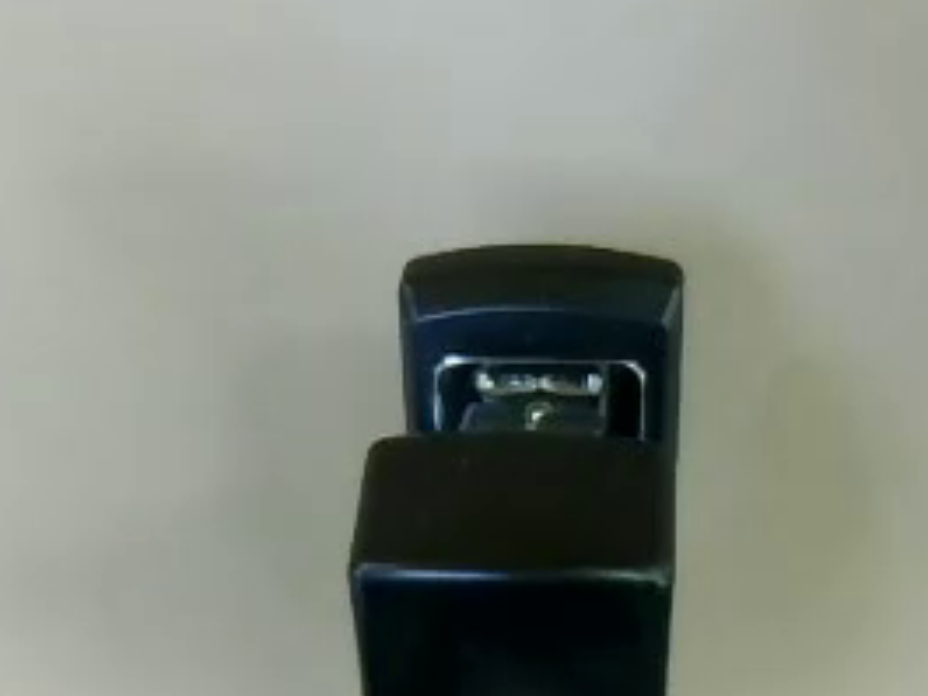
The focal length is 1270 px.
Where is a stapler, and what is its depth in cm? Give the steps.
Position in the image: (516, 687)
Edge pixels: (363, 676), (667, 685)
Size in the image = √((667 − 363)² + (685 − 676)²) = 304 px
Physical size ≈ 2.6 cm
Distance from the camera = focal length × physical size ÷ size in the image = 1270 × 2.6 ÷ 304 = 10.9 cm
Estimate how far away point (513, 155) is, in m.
0.186
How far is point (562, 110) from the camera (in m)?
0.182
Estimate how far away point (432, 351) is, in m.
0.130
